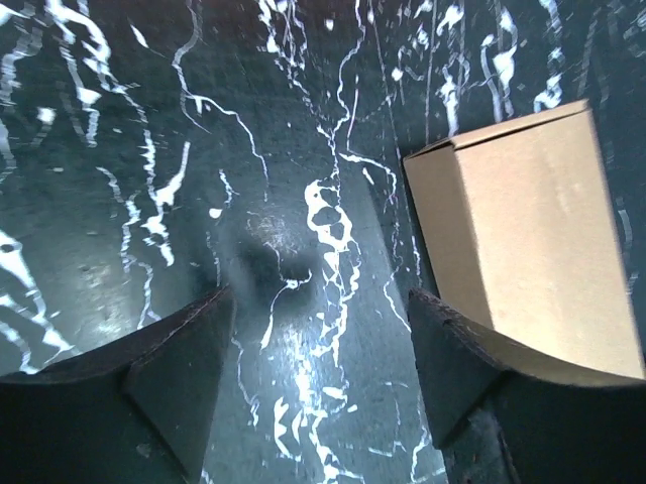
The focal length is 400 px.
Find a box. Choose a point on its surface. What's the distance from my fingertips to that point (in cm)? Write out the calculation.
Where the fingertips would meet: pixel (319, 296), depth ~ 14.9 cm
Box: pixel (510, 196), depth ~ 20.2 cm
Ahead = object depth - fingertip depth = 20.2 - 14.9 = 5.3 cm
Right of the fingertips ~ 9.8 cm
Down from the fingertips ~ -4.5 cm
Total distance = sqrt(ahead**2 + right**2 + down**2) = sqrt(5.3**2 + 9.8**2 + (-4.5)**2) = 12.0 cm
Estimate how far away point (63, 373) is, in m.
0.067
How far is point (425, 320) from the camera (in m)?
0.126
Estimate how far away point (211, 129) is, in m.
0.208
